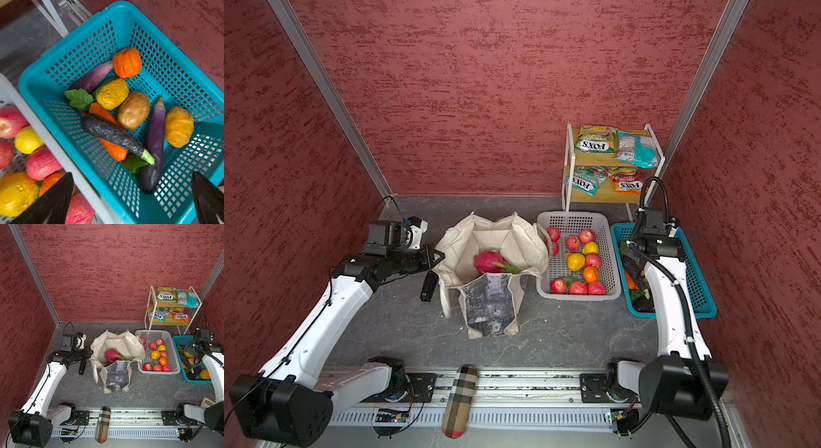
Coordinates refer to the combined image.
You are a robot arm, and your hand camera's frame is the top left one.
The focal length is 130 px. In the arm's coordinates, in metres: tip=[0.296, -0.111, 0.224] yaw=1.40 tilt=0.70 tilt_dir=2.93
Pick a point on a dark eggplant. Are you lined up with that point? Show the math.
Dark eggplant: pixel (116, 137)
Where the gripper would land if lowered straight down: (126, 154)
Error right in the picture ≈ -0.020 m
Error up in the picture ≈ 0.032 m
Picture right, in the arm's axes = (cos(yaw), sin(yaw)) = (cos(1.40), sin(1.40)) = (0.170, 0.985)
Picture up, in the arm's axes = (-sin(yaw), cos(yaw)) = (-0.985, 0.170)
Move = error right × picture right + error up × picture up = -0.020 × (0.170, 0.985) + 0.032 × (-0.985, 0.170) = (-0.035, -0.014) m
New position = tip + move = (0.296, -0.111) + (-0.035, -0.014) = (0.261, -0.125) m
Length of the move = √((-0.035)² + (-0.014)²) = 0.038 m
Lined up (within 0.02 m)? 0.038 ≥ 0.02, so no
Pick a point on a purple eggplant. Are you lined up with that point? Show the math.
Purple eggplant: pixel (155, 139)
Where the gripper would land if lowered straight down: (126, 154)
Error right in the picture ≈ 0.061 m
Error up in the picture ≈ 0.029 m
Picture right, in the arm's axes = (cos(yaw), sin(yaw)) = (cos(1.40), sin(1.40)) = (0.170, 0.985)
Picture up, in the arm's axes = (-sin(yaw), cos(yaw)) = (-0.985, 0.170)
Move = error right × picture right + error up × picture up = 0.061 × (0.170, 0.985) + 0.029 × (-0.985, 0.170) = (-0.018, 0.065) m
New position = tip + move = (0.296, -0.111) + (-0.018, 0.065) = (0.278, -0.046) m
Length of the move = √((-0.018)² + 0.065²) = 0.067 m
Lined up (within 0.02 m)? 0.067 ≥ 0.02, so no
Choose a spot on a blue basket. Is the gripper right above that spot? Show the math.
Blue basket: pixel (176, 77)
Where the gripper would land if lowered straight down: (126, 154)
Error right in the picture ≈ 0.110 m
Error up in the picture ≈ 0.154 m
Picture right, in the arm's axes = (cos(yaw), sin(yaw)) = (cos(1.40), sin(1.40)) = (0.170, 0.985)
Picture up, in the arm's axes = (-sin(yaw), cos(yaw)) = (-0.985, 0.170)
Move = error right × picture right + error up × picture up = 0.110 × (0.170, 0.985) + 0.154 × (-0.985, 0.170) = (-0.133, 0.135) m
New position = tip + move = (0.296, -0.111) + (-0.133, 0.135) = (0.163, 0.024) m
Length of the move = √((-0.133)² + 0.135²) = 0.190 m
Lined up (within 0.02 m)? 0.190 ≥ 0.02, so no
